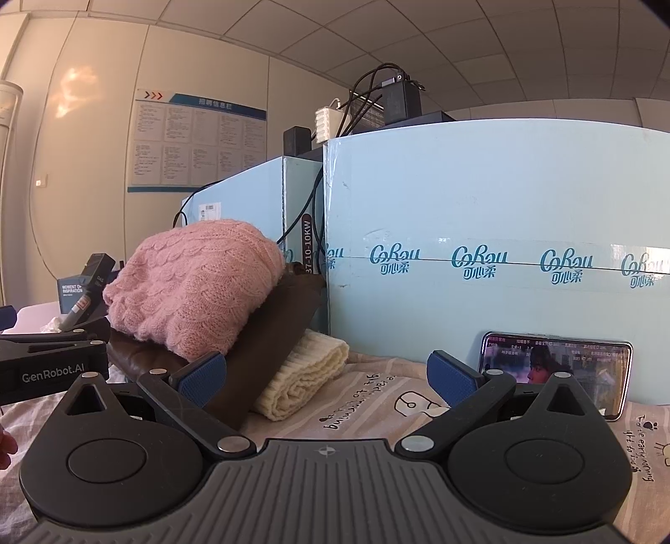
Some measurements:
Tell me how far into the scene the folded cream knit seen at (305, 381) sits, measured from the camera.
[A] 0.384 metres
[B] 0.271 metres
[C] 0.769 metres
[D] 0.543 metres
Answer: B
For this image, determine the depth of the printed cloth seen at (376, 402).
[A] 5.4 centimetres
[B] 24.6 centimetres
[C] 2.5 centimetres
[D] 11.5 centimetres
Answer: B
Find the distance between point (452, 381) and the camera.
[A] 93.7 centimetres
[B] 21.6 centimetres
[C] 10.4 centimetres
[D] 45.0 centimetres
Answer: C
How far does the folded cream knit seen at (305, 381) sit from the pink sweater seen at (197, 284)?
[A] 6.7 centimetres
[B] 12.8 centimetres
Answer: B
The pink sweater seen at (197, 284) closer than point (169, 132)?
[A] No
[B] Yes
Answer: B
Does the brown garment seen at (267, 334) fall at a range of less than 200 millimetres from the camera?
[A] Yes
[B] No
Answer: B
